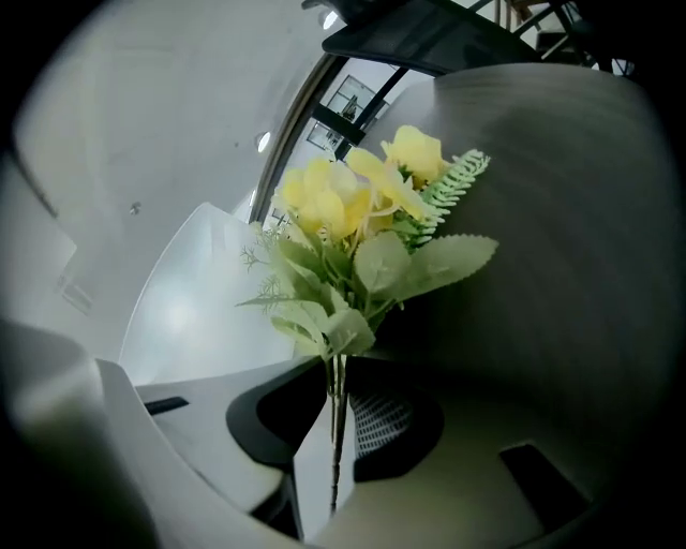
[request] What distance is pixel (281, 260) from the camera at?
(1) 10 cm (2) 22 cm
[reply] 1
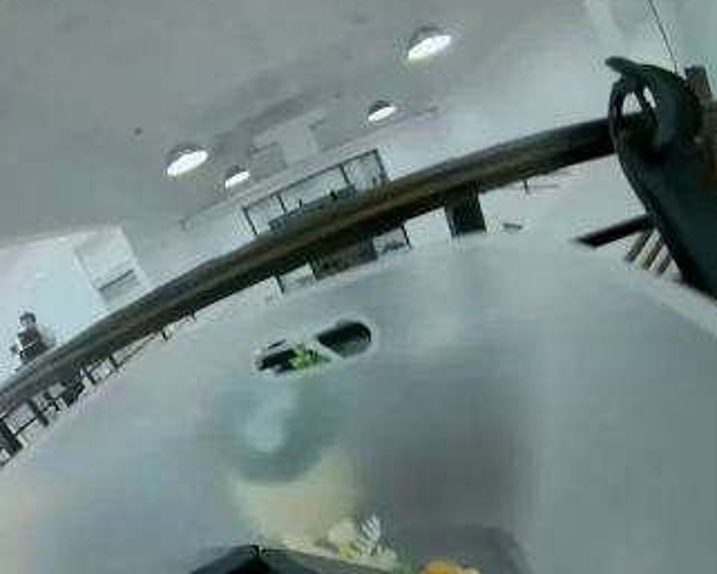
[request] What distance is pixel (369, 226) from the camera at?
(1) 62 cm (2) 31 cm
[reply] 1
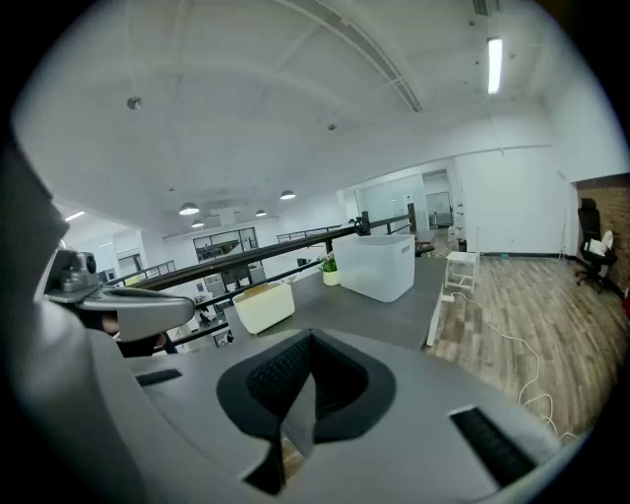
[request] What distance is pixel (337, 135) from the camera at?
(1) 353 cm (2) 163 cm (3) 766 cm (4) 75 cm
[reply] 1
